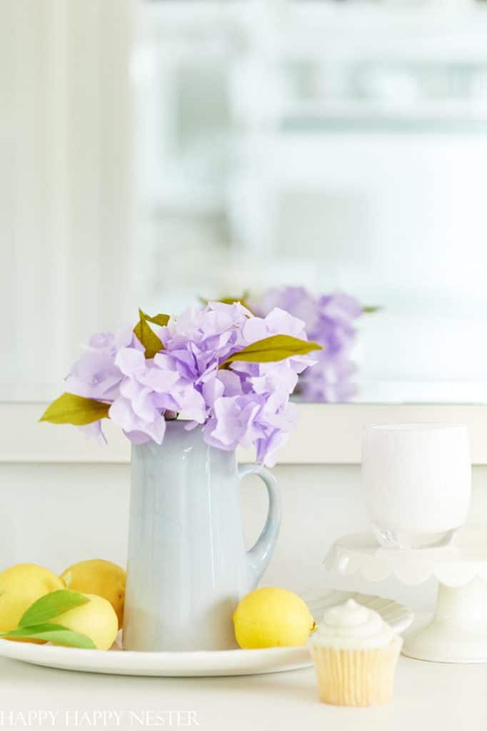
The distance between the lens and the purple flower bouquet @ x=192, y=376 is 118.2 cm.
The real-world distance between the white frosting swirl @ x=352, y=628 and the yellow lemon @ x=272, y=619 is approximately 10.2 cm.
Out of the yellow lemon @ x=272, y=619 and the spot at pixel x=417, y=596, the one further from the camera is the spot at pixel x=417, y=596.
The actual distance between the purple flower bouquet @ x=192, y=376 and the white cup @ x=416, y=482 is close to 20.3 cm.
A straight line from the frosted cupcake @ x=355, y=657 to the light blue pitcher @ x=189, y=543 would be 18.8 cm long.
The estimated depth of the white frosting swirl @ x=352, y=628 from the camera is 109.0 cm.
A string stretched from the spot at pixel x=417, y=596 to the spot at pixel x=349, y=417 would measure 18.7 cm.
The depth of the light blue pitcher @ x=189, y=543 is 120.6 cm.
